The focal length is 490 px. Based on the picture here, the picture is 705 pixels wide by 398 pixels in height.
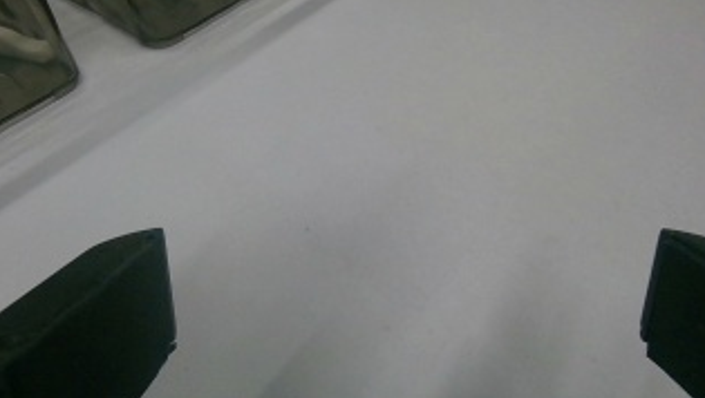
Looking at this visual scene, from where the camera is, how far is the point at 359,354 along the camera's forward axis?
0.418 feet

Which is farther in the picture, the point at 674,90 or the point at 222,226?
the point at 674,90

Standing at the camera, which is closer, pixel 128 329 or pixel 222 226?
pixel 128 329

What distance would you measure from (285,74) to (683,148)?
0.156 meters

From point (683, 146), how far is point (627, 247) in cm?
6.0

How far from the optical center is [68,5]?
21.9 centimetres

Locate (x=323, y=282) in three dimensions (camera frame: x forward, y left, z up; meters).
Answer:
(0.140, 0.008, -0.024)

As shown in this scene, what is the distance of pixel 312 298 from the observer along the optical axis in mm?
137

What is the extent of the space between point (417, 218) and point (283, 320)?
2.10 inches

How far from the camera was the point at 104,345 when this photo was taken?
0.070m

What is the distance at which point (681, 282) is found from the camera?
0.076 metres

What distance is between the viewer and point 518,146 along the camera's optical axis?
0.178 metres

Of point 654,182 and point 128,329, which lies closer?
point 128,329

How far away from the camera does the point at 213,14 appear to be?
21.4 centimetres

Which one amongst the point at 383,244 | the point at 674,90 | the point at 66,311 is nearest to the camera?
the point at 66,311

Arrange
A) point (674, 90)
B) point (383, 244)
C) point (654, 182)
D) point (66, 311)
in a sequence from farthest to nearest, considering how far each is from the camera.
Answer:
point (674, 90)
point (654, 182)
point (383, 244)
point (66, 311)

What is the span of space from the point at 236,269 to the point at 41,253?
0.188 feet

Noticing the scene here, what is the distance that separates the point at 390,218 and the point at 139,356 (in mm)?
92

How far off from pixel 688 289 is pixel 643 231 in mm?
92

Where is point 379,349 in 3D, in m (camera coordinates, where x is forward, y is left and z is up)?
(0.128, -0.007, -0.040)

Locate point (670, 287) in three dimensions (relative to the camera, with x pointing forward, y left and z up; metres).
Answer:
(0.078, -0.052, -0.015)

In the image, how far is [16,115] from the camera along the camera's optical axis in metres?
0.174

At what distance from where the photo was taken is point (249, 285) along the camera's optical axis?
0.139 metres
